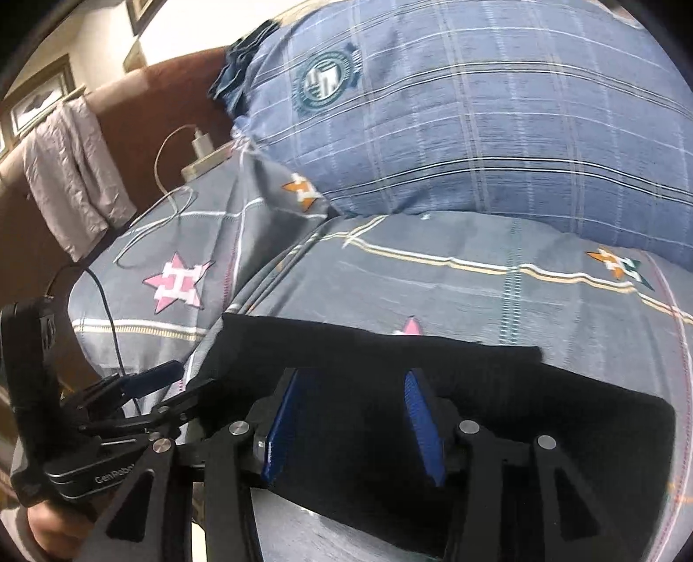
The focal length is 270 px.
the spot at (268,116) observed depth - 18.7 inches
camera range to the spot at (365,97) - 14.8 inches
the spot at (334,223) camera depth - 19.0 inches
